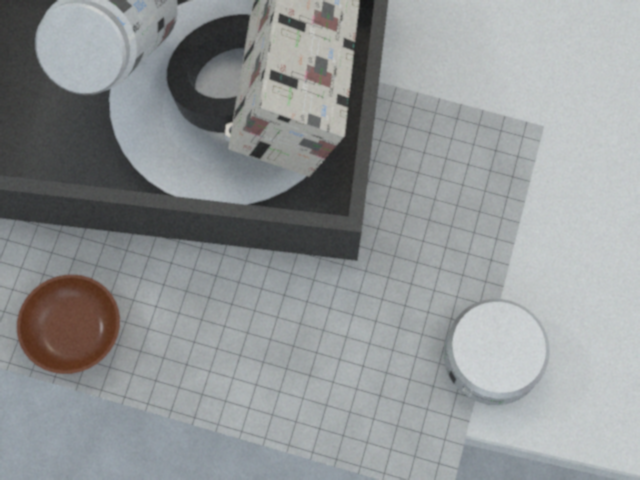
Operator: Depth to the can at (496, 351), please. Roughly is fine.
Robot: ~101 cm
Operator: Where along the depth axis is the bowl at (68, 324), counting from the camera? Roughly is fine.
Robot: ~104 cm
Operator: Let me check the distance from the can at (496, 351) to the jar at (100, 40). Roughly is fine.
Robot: ~40 cm
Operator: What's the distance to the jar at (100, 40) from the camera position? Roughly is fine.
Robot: ~95 cm
